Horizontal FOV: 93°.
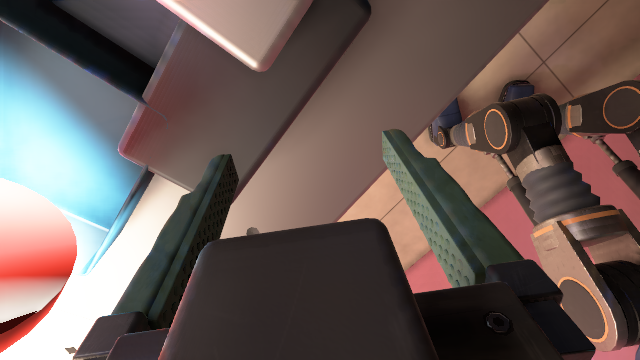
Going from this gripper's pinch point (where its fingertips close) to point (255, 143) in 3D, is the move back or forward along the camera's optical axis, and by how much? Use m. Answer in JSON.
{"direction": "forward", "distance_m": 0.046}

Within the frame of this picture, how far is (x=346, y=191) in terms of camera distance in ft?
1.018

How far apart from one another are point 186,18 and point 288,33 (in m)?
0.041

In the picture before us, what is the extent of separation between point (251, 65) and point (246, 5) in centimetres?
2.3

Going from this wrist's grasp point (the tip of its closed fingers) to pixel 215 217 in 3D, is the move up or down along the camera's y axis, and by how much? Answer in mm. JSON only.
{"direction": "down", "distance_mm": 29}

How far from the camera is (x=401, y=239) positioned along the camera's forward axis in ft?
4.551

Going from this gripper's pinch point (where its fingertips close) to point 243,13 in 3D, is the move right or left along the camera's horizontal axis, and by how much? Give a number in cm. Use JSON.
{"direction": "left", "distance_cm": 2.4}

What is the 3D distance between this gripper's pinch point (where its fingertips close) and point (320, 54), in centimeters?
6.7

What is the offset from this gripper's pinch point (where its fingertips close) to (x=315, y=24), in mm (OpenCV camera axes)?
(4, -78, 11)

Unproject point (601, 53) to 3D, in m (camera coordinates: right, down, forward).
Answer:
(0.941, -0.423, 1.025)

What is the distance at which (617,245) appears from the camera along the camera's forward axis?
1.735ft

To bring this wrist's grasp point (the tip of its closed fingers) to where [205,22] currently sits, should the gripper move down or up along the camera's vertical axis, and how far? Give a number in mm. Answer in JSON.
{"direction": "up", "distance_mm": 50}

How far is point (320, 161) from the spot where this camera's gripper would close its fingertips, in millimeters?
124

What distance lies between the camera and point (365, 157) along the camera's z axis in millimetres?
292

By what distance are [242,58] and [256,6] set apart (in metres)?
0.021

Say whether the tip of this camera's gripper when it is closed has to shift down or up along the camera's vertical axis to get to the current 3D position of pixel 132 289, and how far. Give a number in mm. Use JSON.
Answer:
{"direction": "down", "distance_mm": 44}

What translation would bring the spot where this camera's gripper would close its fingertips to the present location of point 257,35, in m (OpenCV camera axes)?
(-0.019, -0.046, -0.042)

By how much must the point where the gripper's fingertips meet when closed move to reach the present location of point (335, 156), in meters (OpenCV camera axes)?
(0.021, -0.009, 0.122)

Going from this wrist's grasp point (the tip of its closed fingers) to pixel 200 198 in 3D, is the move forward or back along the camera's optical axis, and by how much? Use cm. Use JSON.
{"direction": "back", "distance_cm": 4.2}

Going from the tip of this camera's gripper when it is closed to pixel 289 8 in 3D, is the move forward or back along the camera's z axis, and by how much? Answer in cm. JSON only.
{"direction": "back", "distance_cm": 4.6}
